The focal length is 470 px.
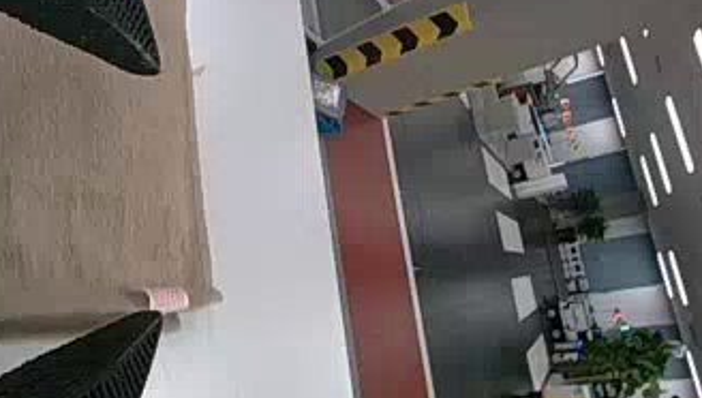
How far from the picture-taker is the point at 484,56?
238.4 centimetres

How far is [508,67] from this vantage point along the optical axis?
2.559 metres

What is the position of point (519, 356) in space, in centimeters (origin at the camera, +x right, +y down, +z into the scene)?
(196.3, 184.1, 547.8)

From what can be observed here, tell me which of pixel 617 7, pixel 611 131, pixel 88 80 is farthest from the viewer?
pixel 611 131

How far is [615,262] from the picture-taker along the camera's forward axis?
1320.6 centimetres

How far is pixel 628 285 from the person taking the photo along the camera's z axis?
1301.9cm

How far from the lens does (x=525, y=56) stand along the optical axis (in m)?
2.454

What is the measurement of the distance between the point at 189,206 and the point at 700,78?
280.84 inches

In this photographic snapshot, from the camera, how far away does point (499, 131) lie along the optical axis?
22.151 feet

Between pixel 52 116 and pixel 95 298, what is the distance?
0.101 meters

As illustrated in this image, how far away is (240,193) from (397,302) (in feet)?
8.028

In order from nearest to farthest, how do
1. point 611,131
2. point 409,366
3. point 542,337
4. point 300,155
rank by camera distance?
point 300,155 < point 409,366 < point 542,337 < point 611,131

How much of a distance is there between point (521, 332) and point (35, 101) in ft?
20.841

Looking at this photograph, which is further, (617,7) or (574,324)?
(574,324)

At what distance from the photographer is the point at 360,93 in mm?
2598

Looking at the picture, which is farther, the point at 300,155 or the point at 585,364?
the point at 585,364

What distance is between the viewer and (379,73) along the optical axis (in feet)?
7.925

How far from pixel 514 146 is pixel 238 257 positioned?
843.2 centimetres

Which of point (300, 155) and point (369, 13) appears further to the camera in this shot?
point (369, 13)

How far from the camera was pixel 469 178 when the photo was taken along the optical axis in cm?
535.2

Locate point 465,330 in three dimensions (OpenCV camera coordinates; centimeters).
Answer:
(94.0, 108.3, 385.3)

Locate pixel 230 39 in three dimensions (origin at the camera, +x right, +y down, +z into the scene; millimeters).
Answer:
(-108, -142, 410)

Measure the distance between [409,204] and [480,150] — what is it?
340.2 centimetres
